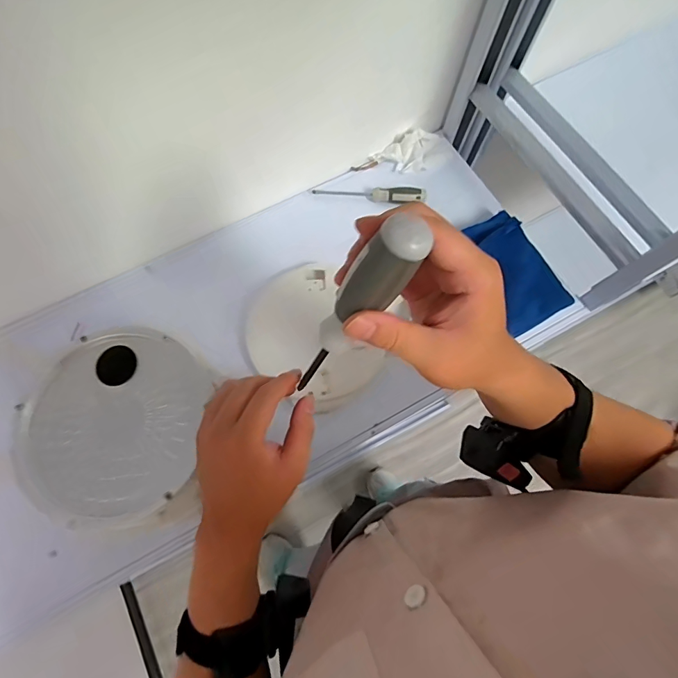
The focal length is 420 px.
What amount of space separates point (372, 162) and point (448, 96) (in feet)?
0.512

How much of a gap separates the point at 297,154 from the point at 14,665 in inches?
38.73

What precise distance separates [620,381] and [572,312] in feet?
4.725

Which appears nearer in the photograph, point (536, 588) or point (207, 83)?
point (536, 588)

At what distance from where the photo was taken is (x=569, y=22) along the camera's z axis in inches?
23.55

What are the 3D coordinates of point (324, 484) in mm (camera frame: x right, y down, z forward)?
(-57, 504, 1496)

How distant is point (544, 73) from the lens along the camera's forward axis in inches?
26.74

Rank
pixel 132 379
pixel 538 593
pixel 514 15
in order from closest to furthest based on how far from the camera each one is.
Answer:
1. pixel 538 593
2. pixel 132 379
3. pixel 514 15

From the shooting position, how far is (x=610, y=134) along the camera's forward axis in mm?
670

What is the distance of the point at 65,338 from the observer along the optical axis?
0.603m

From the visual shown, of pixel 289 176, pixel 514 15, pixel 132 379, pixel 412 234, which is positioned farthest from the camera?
pixel 289 176

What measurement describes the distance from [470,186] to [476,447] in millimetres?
535

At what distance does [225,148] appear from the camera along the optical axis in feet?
2.475

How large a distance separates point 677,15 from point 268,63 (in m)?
0.555

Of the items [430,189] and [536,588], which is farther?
[430,189]

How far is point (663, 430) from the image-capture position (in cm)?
37.1

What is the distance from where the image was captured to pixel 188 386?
0.408m

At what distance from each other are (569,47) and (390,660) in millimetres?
784

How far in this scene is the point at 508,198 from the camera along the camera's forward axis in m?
1.045

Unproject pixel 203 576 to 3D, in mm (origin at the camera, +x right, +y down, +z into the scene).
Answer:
(-110, 190, 343)

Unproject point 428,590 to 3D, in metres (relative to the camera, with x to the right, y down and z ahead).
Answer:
(0.058, 0.163, 0.286)

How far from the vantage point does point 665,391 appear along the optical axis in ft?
5.867

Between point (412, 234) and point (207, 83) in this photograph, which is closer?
point (412, 234)
